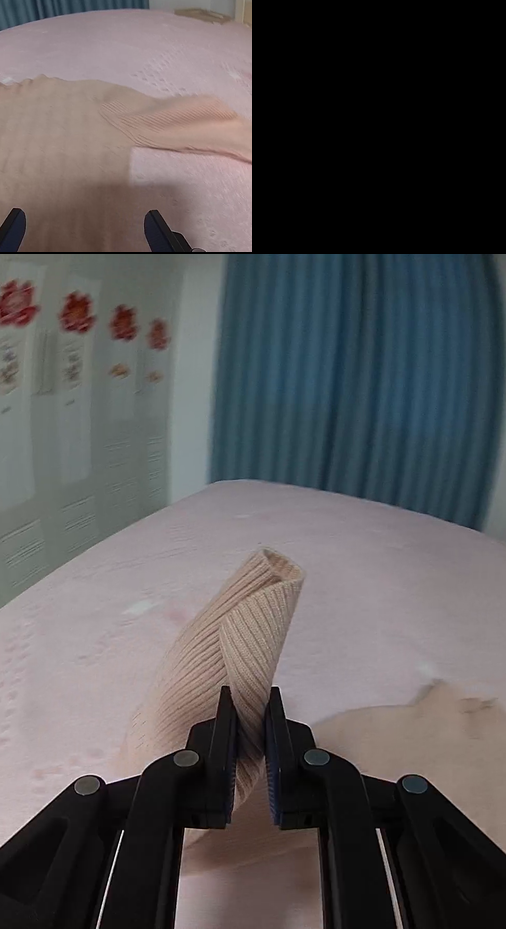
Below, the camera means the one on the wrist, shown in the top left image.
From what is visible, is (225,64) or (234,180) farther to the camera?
(225,64)

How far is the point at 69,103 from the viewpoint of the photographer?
31.3 cm

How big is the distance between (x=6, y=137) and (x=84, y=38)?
1.700 feet

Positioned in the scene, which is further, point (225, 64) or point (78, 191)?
point (225, 64)

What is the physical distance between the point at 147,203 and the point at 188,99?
16.1 cm

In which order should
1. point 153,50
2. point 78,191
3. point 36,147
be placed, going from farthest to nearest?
point 153,50, point 36,147, point 78,191

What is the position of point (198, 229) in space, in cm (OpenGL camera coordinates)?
(7.1, -9.1, -16.2)

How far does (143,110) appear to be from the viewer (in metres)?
0.296

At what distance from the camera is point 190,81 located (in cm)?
39.0

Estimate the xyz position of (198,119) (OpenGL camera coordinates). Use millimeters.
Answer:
(104, 12, -277)

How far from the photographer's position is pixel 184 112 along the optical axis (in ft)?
0.905

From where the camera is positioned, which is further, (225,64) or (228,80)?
(225,64)

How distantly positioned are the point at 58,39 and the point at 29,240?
0.699 meters

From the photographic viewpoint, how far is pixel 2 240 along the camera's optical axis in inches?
2.52

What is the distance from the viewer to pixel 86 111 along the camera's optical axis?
0.295 meters

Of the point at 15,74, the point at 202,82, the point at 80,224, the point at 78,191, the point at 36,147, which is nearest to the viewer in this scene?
the point at 80,224

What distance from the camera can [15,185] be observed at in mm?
186

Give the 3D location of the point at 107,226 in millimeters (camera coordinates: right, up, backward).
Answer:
(-14, -87, -161)

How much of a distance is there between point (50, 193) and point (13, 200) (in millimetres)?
42

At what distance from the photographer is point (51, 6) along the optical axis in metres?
1.727

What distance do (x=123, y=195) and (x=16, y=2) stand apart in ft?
7.578

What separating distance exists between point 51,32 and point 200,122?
81.1 cm

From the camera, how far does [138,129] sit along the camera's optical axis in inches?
10.41
